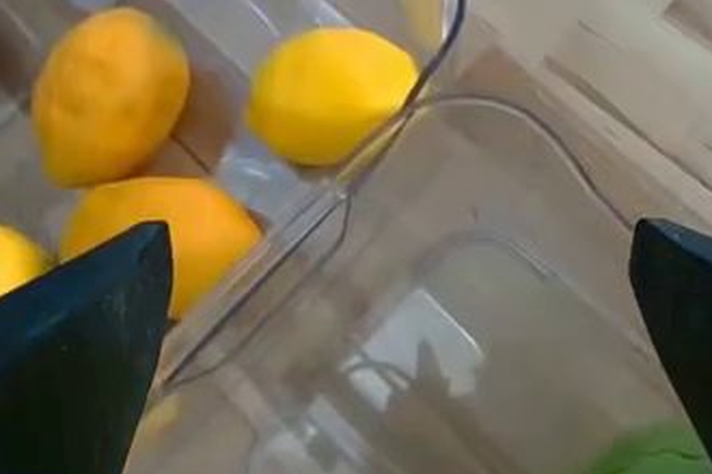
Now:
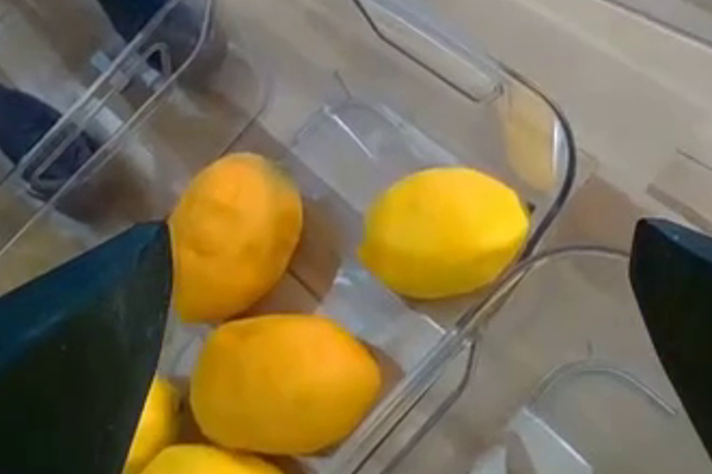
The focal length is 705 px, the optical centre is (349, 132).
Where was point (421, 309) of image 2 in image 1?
[309, 175]
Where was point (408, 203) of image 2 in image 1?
[296, 64]
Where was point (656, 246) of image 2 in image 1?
on the gripper
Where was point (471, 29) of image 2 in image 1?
out of view
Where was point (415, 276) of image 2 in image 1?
[301, 139]
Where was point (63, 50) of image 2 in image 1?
out of view
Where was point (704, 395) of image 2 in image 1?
on the gripper
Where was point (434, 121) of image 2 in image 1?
out of view
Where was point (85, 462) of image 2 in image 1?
on the gripper
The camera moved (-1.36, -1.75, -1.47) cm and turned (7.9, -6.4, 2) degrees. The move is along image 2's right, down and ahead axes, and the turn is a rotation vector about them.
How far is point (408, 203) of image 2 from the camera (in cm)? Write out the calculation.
Same point in image 1: (296, 64)
Lens distortion: small
Without the rotation = (296, 64) rotated by (-7.9, 6.4, -2) degrees = (374, 162)
Shift in y = 162 − 203 = -41 px
Pixels from centre = 162 − 132 = 30 px
Depth = (focal length × move down − pixels from centre × move ahead) ÷ shift = (705 × (-1.75) − 30 × (-1.47)) ÷ (-41) = (-1233.75 − (-44.1)) ÷ (-41) = -1189.65 ÷ (-41) = 29.0 cm
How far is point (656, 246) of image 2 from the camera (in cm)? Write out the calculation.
Same point in image 1: it moves with the camera, so can't triangulate
Estimated depth ≈ 10.1 cm
